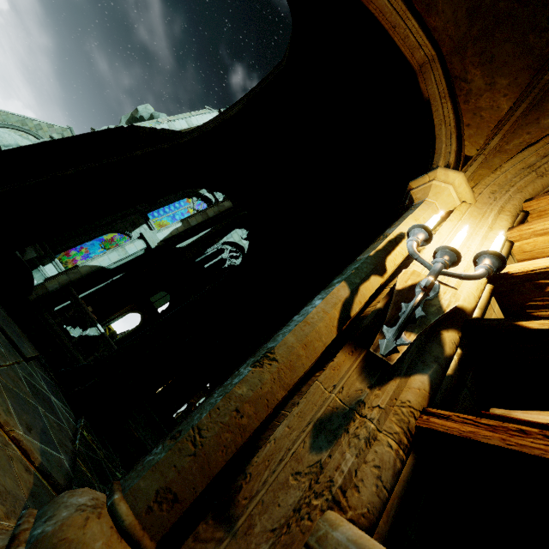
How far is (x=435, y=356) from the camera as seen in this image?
1.20 metres

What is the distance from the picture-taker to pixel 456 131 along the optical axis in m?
2.78

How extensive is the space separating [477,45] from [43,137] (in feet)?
98.6

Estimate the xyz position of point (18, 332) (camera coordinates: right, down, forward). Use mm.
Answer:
(-3278, 741, 3514)

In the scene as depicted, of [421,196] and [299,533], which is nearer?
[299,533]

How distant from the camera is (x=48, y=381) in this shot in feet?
11.6

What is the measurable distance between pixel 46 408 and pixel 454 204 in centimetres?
407

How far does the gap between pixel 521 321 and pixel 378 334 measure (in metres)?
0.60

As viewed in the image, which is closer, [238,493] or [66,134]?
[238,493]

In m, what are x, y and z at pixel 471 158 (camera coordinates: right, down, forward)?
(2.03, -1.20, 2.83)

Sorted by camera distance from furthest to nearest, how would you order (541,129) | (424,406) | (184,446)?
(541,129) → (424,406) → (184,446)

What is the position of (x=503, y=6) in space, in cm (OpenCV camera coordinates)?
(255, -299, 306)

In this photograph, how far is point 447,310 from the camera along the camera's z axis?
130cm

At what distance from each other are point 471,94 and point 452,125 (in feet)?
2.60

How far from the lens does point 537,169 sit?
2426 millimetres

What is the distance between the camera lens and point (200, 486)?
34.3 inches

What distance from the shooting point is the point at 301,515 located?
0.81 m

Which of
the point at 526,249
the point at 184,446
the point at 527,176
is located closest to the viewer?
the point at 184,446

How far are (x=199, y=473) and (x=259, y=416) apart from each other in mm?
259

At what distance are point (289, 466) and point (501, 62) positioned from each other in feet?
14.9

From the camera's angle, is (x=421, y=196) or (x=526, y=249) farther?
(x=421, y=196)

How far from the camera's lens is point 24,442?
1664 mm

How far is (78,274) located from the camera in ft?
39.1
